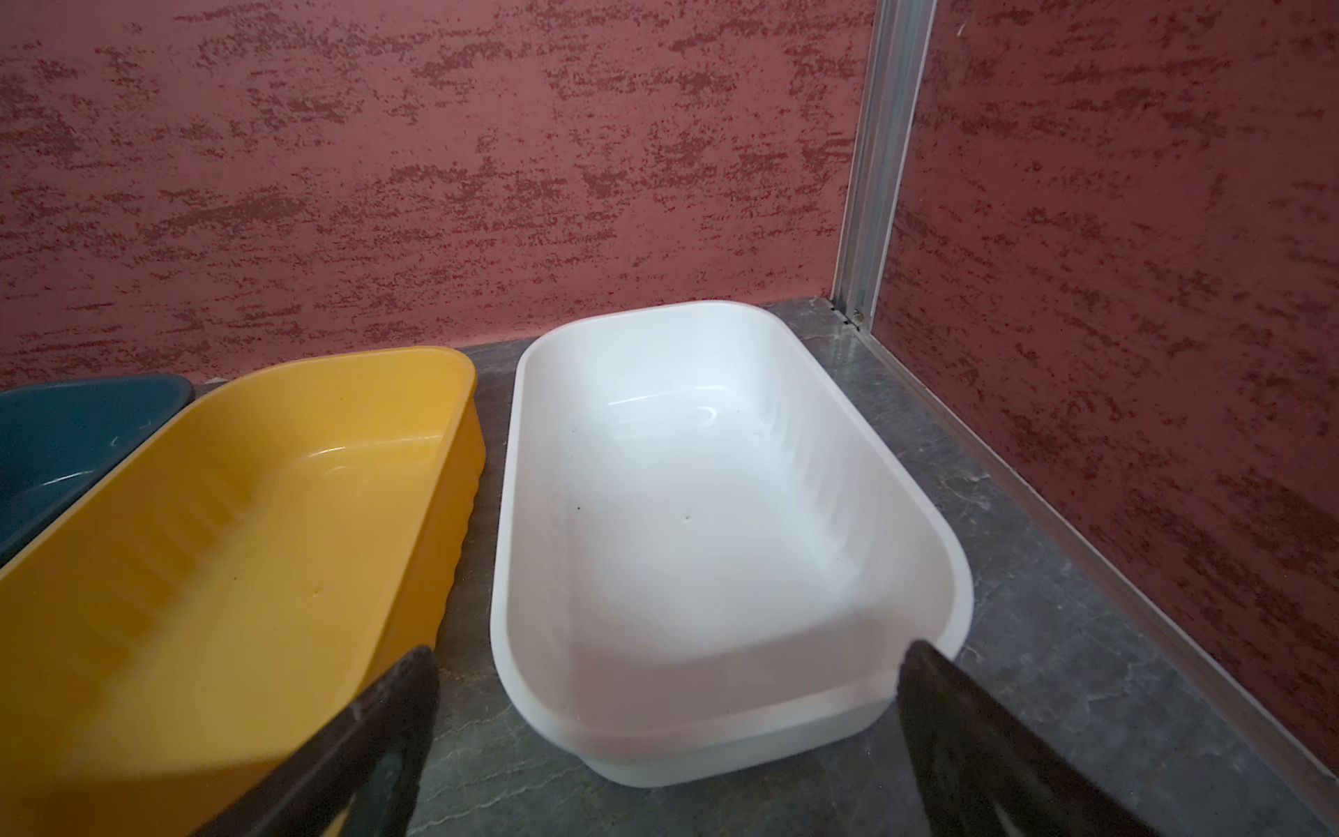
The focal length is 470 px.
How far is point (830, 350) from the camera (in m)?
0.389
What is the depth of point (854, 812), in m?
0.163
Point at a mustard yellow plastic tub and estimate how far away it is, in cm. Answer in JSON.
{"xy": [244, 573], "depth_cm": 24.5}
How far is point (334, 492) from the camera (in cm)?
29.1
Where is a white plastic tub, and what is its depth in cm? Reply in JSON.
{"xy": [732, 562], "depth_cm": 23.5}
